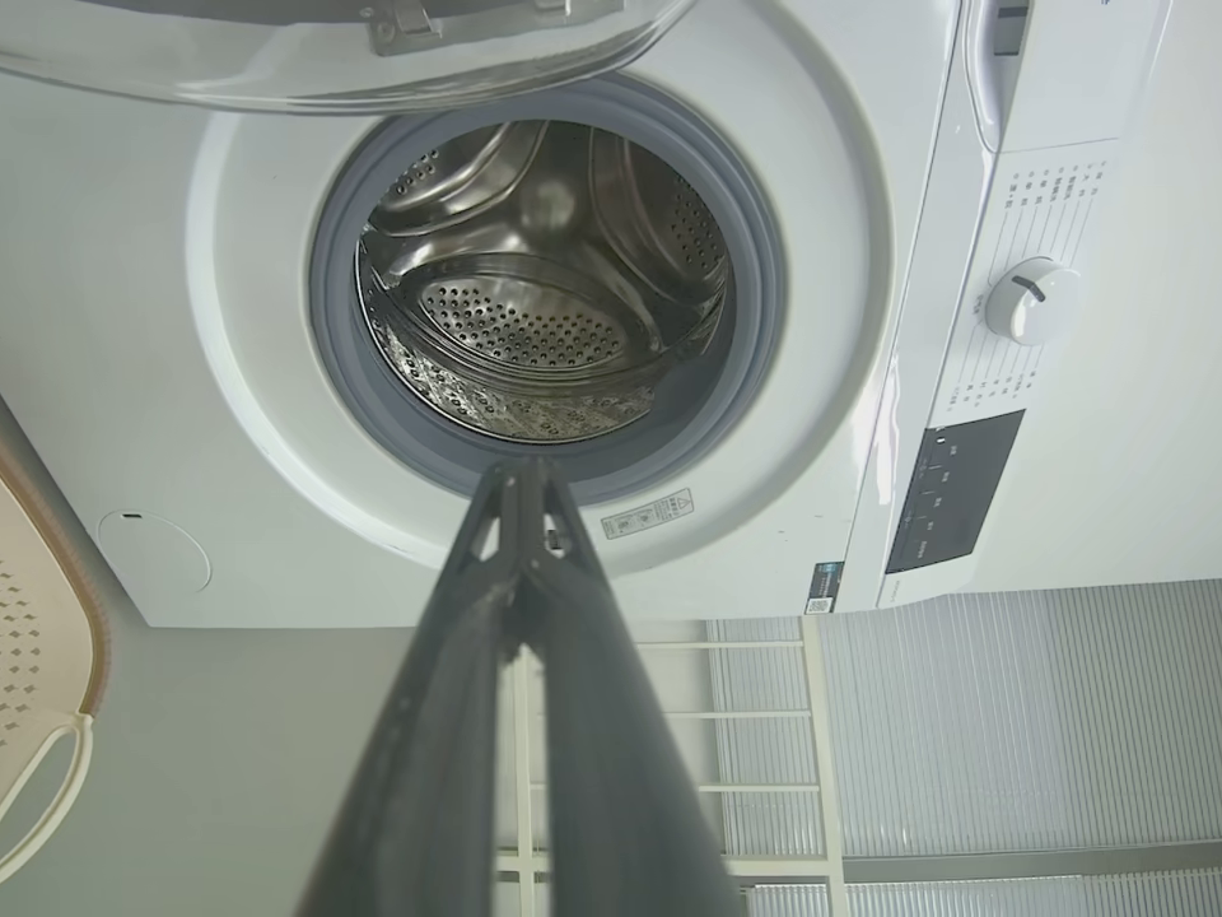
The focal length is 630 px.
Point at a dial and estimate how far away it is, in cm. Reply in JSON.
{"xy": [1031, 310], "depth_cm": 40.6}
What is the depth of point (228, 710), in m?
0.835
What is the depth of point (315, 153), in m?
0.409
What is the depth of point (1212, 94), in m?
0.355
